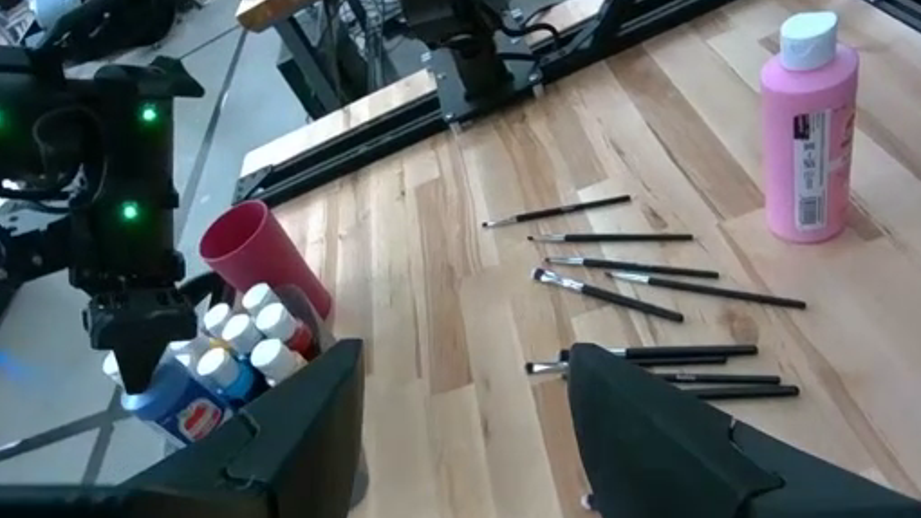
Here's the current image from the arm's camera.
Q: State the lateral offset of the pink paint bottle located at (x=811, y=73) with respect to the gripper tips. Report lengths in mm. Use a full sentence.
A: To be in line with the pink paint bottle located at (x=811, y=73), the fingertips should slide 219 mm right.
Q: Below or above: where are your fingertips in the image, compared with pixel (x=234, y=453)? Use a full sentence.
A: The fingertips appear above pixel (x=234, y=453) in the image.
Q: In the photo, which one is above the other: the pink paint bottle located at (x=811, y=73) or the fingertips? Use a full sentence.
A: The pink paint bottle located at (x=811, y=73) appears above the fingertips in the photo.
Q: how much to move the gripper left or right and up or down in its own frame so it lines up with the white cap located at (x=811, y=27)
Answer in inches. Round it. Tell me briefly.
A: You'd move 8 in right and 3 in up.
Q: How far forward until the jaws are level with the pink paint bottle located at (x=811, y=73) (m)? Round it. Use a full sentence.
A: In the gripper's forward direction, the gap from the tips to the pink paint bottle located at (x=811, y=73) measures 0.26 m.
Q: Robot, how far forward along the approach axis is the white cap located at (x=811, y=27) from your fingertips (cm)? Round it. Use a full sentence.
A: Along the tool axis, the white cap located at (x=811, y=27) sits beyond the tool tip by 26 cm.
